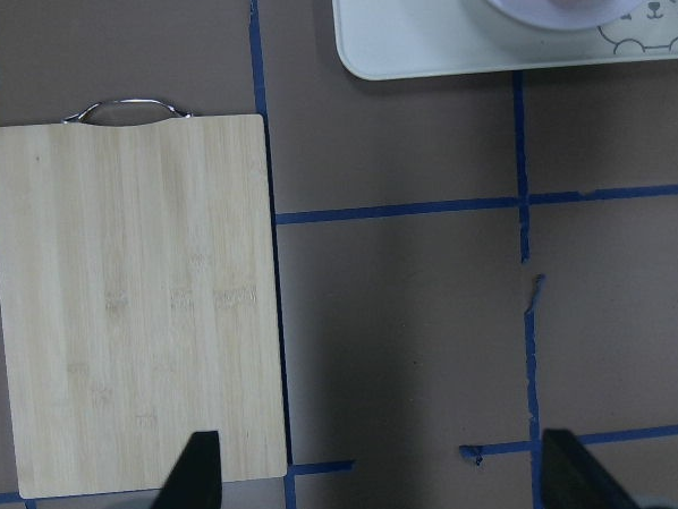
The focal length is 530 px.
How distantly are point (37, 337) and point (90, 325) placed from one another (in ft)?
0.153

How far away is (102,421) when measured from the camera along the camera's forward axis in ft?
1.547

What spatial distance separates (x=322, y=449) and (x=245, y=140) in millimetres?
297

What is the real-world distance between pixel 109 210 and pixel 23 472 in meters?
0.250

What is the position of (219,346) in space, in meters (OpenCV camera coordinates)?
(-0.108, 0.083, 0.475)

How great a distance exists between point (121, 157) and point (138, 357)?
0.588 feet

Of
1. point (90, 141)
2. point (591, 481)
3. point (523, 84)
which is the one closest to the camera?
point (591, 481)

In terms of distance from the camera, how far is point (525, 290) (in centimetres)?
50.2

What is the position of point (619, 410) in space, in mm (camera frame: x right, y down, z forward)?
(276, 154, 518)

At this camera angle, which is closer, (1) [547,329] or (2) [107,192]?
(2) [107,192]

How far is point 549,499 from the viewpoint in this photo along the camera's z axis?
141 mm

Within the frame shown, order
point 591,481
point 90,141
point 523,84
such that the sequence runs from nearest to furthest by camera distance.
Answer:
point 591,481 → point 90,141 → point 523,84

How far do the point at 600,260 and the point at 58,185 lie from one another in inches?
19.80

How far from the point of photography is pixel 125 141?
463 mm

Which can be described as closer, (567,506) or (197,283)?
(567,506)

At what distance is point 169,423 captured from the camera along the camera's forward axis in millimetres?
475

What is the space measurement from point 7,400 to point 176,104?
310mm

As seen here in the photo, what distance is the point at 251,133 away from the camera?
0.470 meters

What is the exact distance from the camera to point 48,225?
45.9cm

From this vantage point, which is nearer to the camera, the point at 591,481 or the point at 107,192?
the point at 591,481

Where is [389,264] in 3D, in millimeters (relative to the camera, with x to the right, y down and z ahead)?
(47, 10, 494)

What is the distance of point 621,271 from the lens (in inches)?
20.02

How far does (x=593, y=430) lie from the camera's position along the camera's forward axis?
20.35 inches
